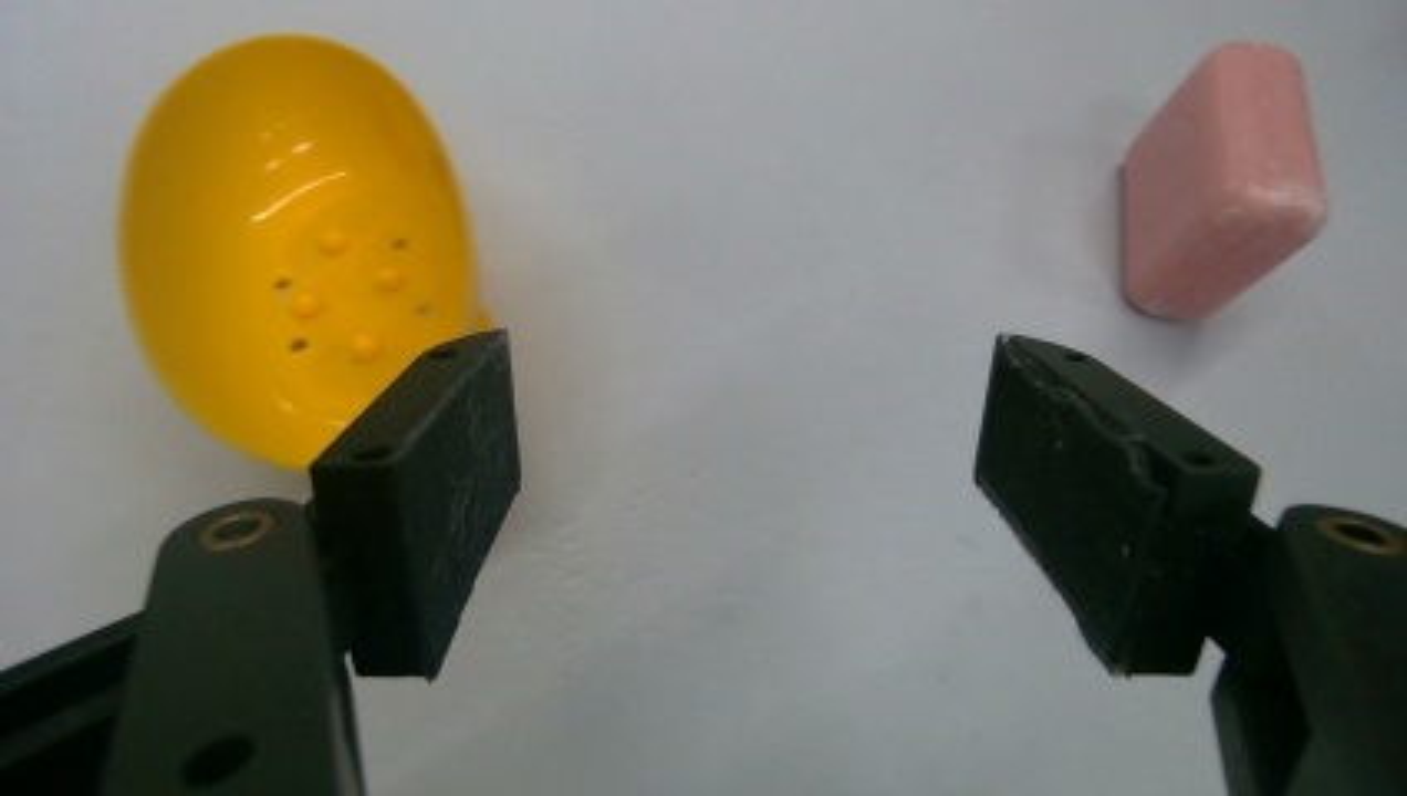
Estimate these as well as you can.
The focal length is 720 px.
**In the wrist camera's frame, what's the left/right, up/down and forward/back translation from the yellow dish located at (300, 240) to the block located at (1222, 174)?**
Right: 25.7 cm, up: 2.1 cm and forward: 0.7 cm

**Do you think the block located at (1222, 174) is too wide for the gripper fingers if they open to 11 cm?**
No

